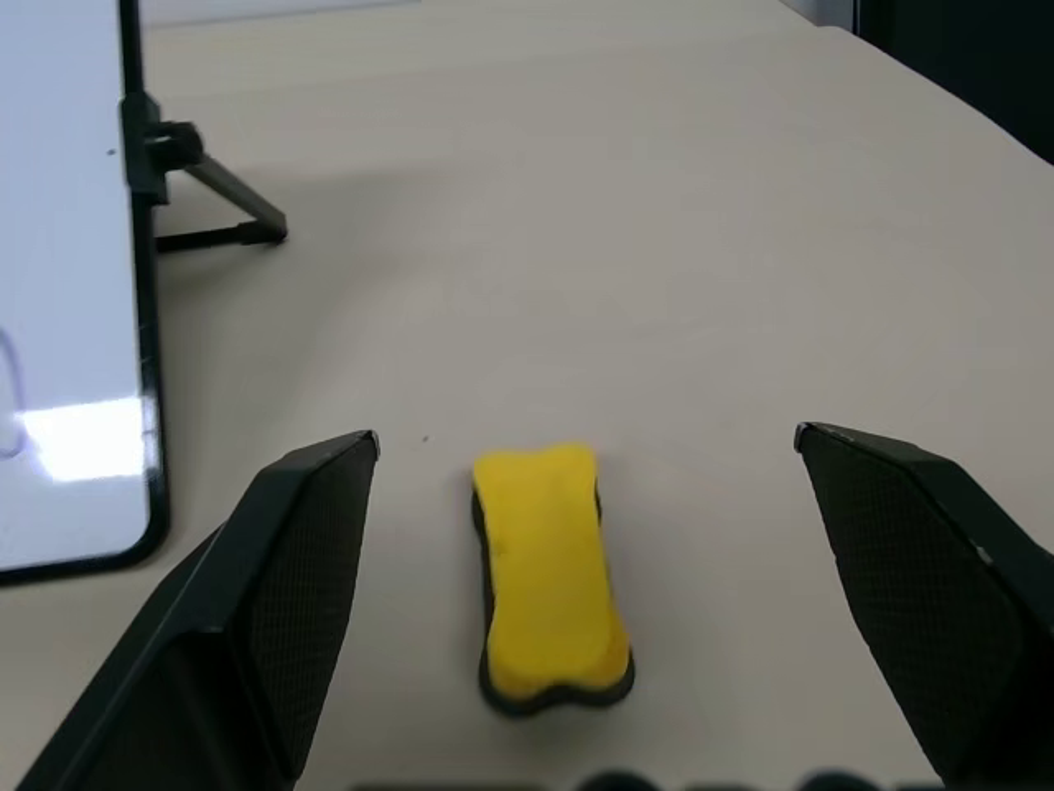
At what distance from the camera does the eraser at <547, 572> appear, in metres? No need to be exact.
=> 0.17
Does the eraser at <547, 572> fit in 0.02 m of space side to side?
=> No.
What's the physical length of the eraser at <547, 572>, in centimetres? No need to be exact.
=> 7
